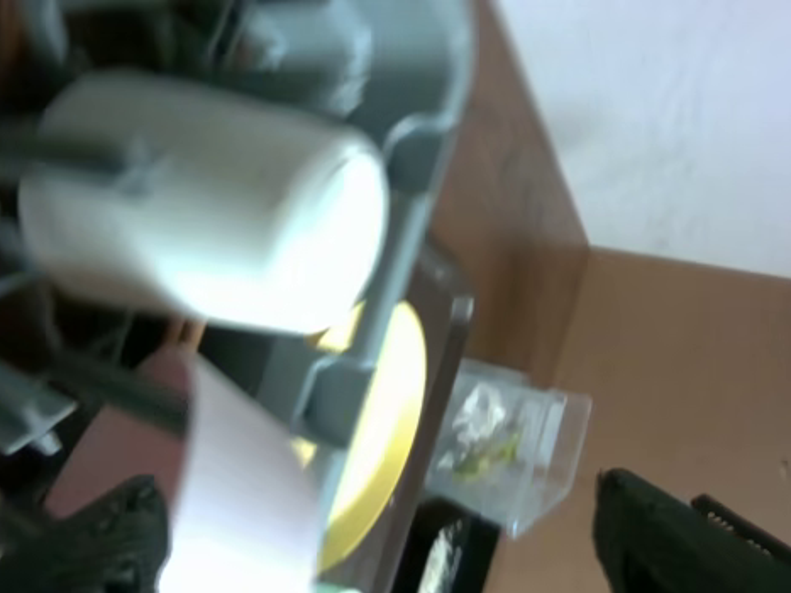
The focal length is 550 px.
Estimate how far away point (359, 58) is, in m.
0.22
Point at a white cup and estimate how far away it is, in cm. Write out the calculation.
Position in the image: (241, 246)
Opposite edges: (35, 171), (381, 237)
Span in the image = sqrt((381 - 35)^2 + (237 - 171)^2) = 352 px
True span ≈ 9.2 cm
Distance = focal length * true span / span in the image = 550 * 9.2 / 352 = 14.4 cm
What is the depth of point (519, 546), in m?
0.98
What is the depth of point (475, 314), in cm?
56.6
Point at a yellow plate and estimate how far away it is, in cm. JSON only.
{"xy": [388, 424], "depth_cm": 42.5}
